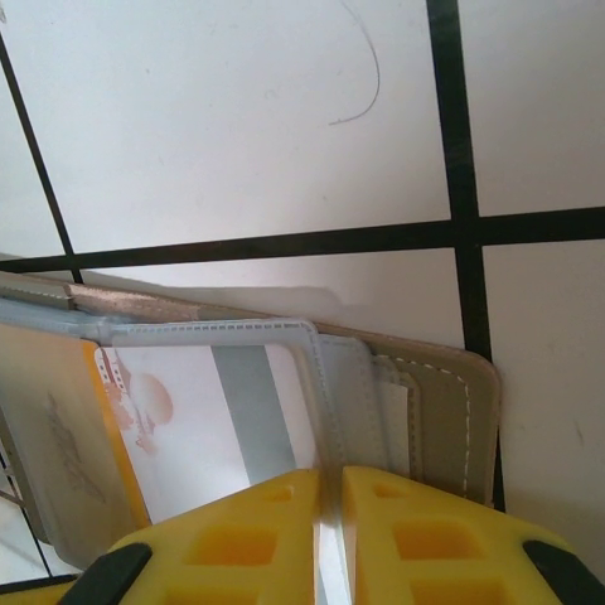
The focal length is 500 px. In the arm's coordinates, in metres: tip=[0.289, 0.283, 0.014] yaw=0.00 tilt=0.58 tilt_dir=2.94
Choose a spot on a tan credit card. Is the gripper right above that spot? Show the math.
Tan credit card: pixel (68, 446)
Spot straight below the gripper: (335, 491)
Error right in the image ~ -0.082 m
Error up in the image ~ -0.016 m, ignoring height (the point only appears above the landing spot because of the viewpoint)
Image right, in the arm's axes = (cos(yaw), sin(yaw)) = (cos(0.00), sin(0.00)) = (1.000, 0.000)
Image up, in the arm's axes = (-sin(yaw), cos(yaw)) = (0.000, 1.000)
Move = error right * image right + error up * image up = -0.082 * (1.000, 0.000) + (-0.016) * (0.000, 1.000) = (-0.082, -0.016) m
New position = tip + move = (0.289, 0.283) + (-0.082, -0.016) = (0.207, 0.267) m
Length of the move = sqrt((-0.082)**2 + (-0.016)**2) = 0.084 m
Lined up (within 0.02 m)? 0.084 >= 0.02, so no
